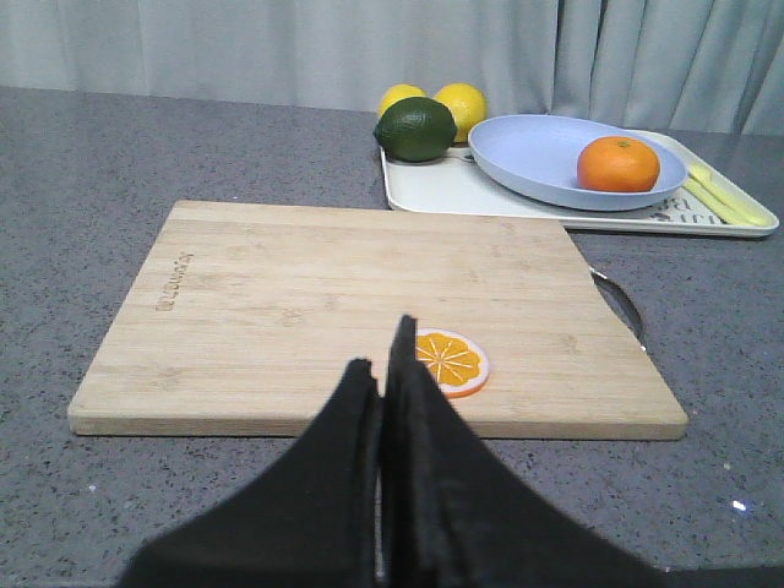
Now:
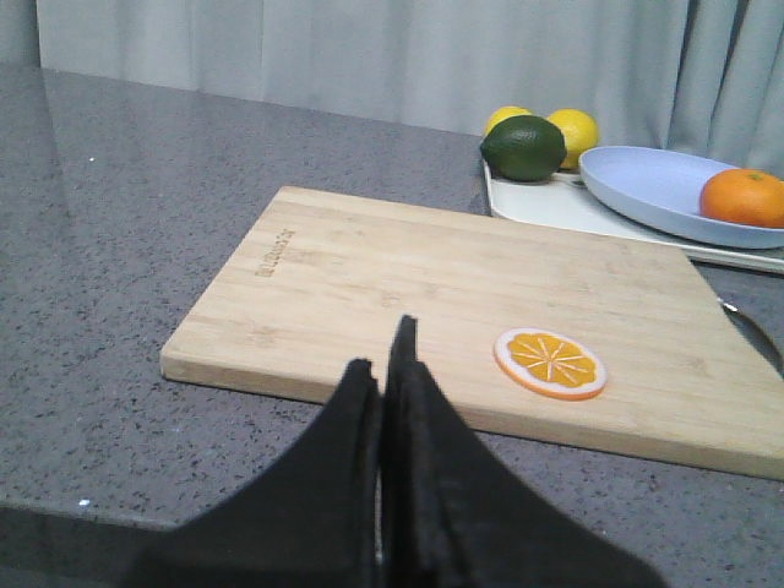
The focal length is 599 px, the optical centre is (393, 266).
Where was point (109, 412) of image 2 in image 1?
[24, 479]
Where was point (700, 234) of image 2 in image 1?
[577, 203]
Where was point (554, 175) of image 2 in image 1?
[448, 151]
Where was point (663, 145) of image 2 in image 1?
[548, 107]
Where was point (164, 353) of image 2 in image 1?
[72, 411]
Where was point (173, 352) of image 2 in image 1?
[80, 410]
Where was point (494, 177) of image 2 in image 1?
[390, 160]
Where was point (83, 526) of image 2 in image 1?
out of view
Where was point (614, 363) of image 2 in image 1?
[497, 352]
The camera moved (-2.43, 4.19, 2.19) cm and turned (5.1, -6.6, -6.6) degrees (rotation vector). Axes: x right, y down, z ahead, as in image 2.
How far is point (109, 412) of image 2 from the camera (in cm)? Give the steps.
Match in image 1: (24, 479)
Lens distortion: small
Corrected for the turn = (24, 479) rotated by (-5.1, 6.6, 6.6) degrees = (80, 486)
Parallax in y = 486 - 412 = 74 px
Pixels from centre = 486 - 266 = 220 px
Depth = (focal length × move down - pixels from centre × move ahead) / parallax = (599 × 4.19 - 220 × 2.19) / 74 = (2509.81 - 481.8) / 74 = 2028.01 / 74 = 27.4 cm
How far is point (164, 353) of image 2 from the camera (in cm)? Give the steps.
Match in image 1: (72, 411)
Lens distortion: small
Corrected for the turn = (72, 411) rotated by (-5.1, 6.6, 6.6) degrees = (133, 426)
Parallax in y = 426 - 353 = 73 px
Pixels from centre = 426 - 266 = 160 px
Depth = (focal length × move down - pixels from centre × move ahead) / parallax = (599 × 4.19 - 160 × 2.19) / 73 = (2509.81 - 350.4) / 73 = 2159.41 / 73 = 29.6 cm
